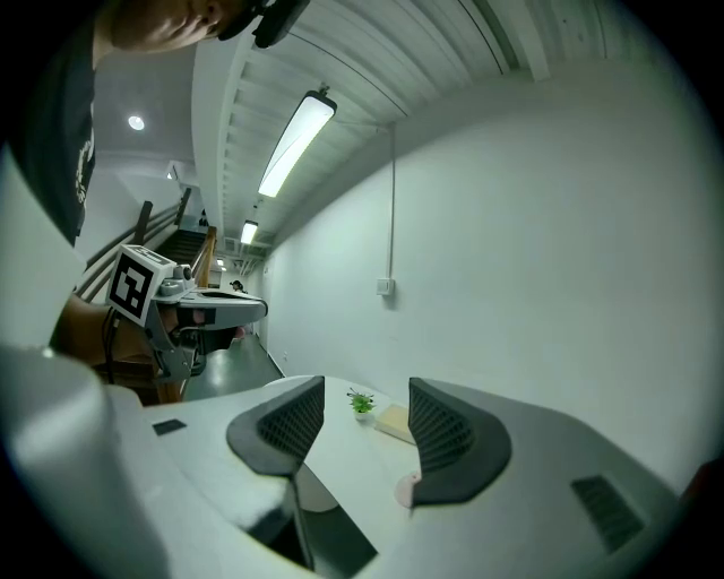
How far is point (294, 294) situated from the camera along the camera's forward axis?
1.896m

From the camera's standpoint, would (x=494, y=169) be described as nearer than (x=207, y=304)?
No

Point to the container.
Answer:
(404, 492)

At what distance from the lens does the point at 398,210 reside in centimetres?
87.1

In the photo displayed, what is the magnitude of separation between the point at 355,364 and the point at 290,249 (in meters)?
1.857

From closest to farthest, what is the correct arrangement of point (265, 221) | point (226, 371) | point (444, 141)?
point (444, 141) → point (226, 371) → point (265, 221)

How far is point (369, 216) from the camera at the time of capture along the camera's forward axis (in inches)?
41.12

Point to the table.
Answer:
(341, 454)

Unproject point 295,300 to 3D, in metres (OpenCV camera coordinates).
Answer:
(-0.763, 0.102, 1.865)

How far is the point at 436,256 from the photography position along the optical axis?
27.48 inches

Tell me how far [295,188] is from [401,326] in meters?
1.974

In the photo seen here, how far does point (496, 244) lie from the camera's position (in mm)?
512

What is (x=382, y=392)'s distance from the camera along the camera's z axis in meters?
0.837

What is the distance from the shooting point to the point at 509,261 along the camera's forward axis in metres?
0.476

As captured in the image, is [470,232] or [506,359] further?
[470,232]

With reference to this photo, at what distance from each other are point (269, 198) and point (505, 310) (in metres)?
2.630

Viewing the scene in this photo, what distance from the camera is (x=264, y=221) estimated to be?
2.595m

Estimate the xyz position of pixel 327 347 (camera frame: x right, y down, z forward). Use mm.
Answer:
(-276, 441, 1278)

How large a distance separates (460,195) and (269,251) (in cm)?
364.6
